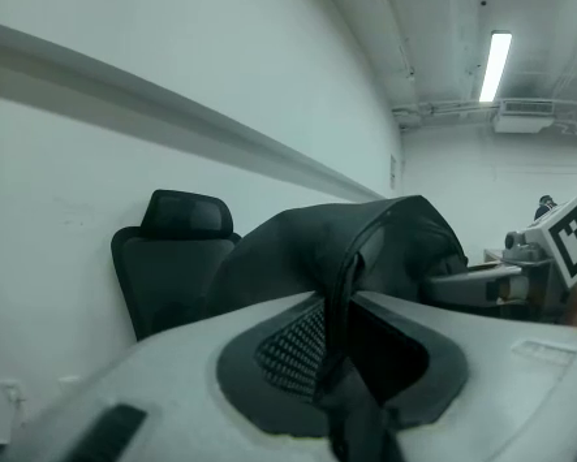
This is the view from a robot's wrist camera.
<question>I need to know if the chair is closer than 30 cm to the camera. Answer yes or no.</question>
<answer>No.</answer>
